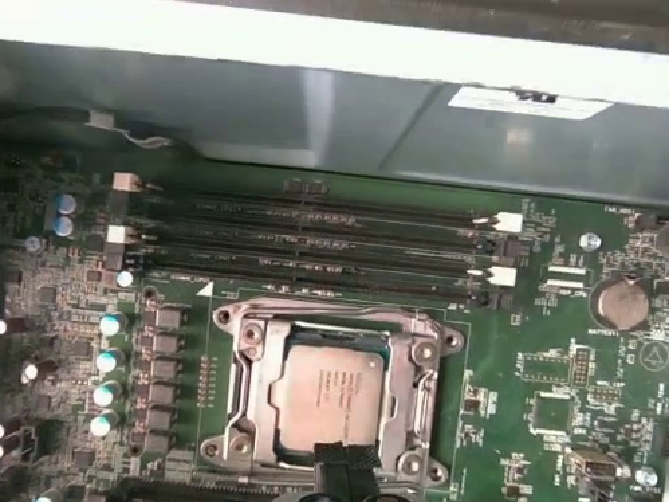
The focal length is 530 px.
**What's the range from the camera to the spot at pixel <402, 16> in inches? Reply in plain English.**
It's about 2.8 inches away.

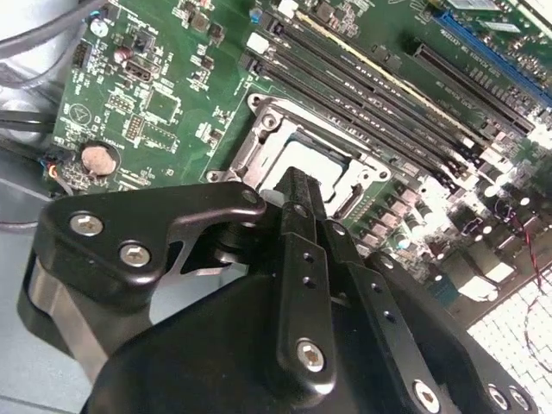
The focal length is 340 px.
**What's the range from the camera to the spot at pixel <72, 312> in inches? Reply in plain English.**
It's about 2.6 inches away.

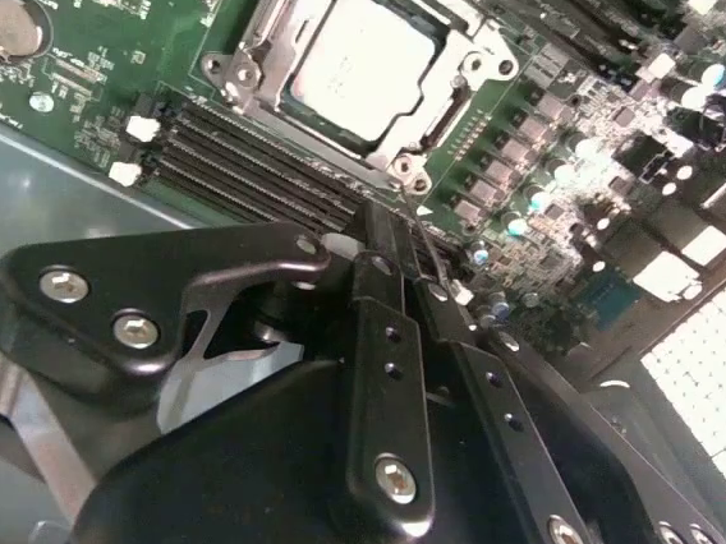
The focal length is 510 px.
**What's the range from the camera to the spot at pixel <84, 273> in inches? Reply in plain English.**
It's about 2.8 inches away.

